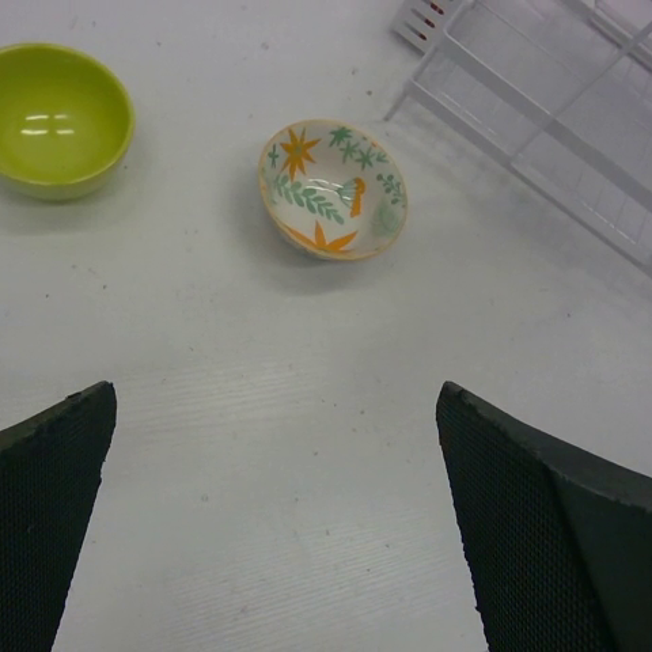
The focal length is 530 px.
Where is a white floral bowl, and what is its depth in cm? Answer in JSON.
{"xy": [332, 186], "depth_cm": 45.3}
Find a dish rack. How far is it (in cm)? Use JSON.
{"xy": [603, 91], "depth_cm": 62.1}
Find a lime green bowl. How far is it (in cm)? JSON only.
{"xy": [41, 112], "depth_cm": 38.3}
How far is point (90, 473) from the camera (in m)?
0.13
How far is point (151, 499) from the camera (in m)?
0.35
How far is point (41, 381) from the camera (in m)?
0.35
